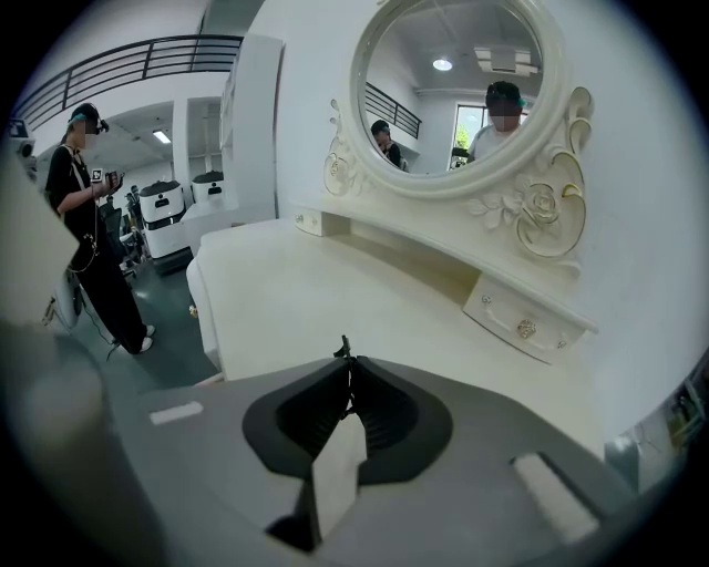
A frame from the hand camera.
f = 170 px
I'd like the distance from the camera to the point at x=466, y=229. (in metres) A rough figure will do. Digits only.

0.27

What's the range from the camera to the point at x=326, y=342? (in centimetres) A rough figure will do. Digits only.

18

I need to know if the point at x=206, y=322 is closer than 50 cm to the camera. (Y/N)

Y

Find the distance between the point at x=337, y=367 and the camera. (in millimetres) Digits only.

93

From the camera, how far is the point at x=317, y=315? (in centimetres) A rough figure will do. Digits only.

21

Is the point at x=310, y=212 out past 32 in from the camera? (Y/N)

N

